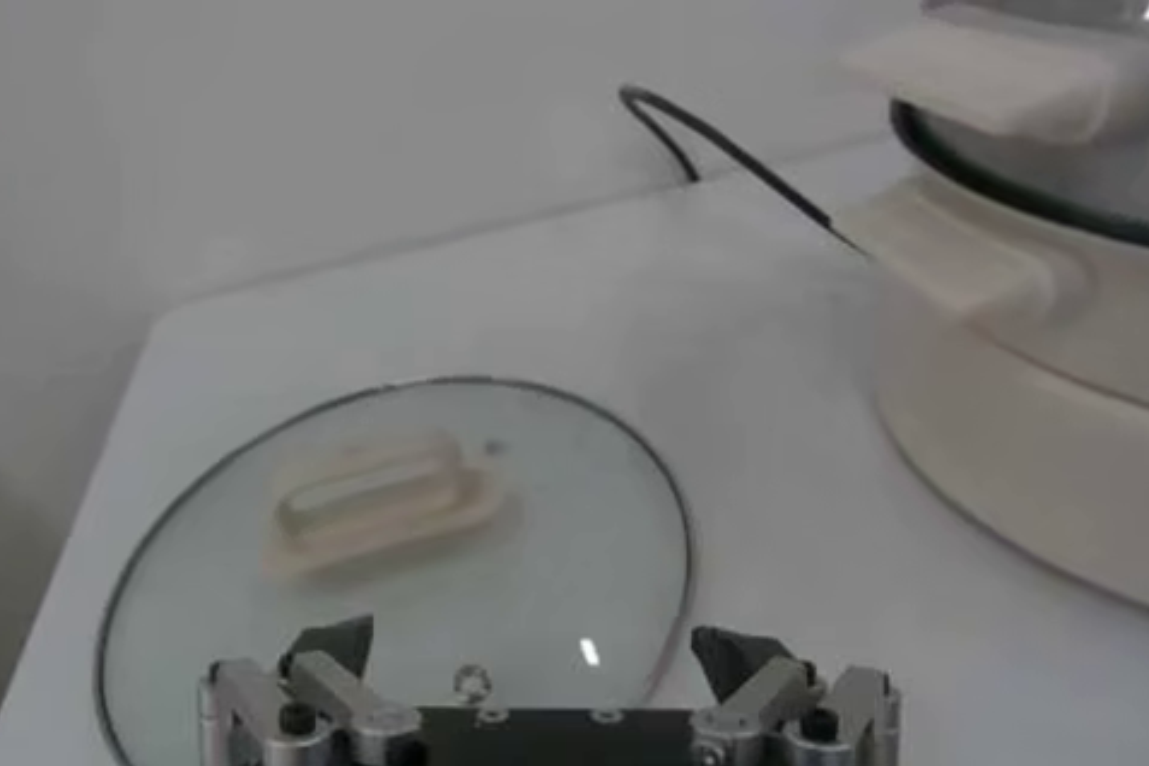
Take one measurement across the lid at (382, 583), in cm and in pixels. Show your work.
Actual size: about 28.2 cm
Edges: (97, 669), (679, 494)
Size in pixels = sqrt((679 - 97)^2 + (669 - 494)^2) = 608 px
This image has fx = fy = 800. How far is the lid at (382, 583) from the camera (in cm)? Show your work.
Distance = focal length * actual size / size in pixels = 800 * 28.2 / 608 = 37.1 cm
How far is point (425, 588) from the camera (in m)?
0.360
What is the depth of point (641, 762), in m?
0.150
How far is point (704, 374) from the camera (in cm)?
45.5
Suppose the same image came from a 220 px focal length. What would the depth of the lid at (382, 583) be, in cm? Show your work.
Distance = focal length * actual size / size in pixels = 220 * 28.2 / 608 = 10.2 cm
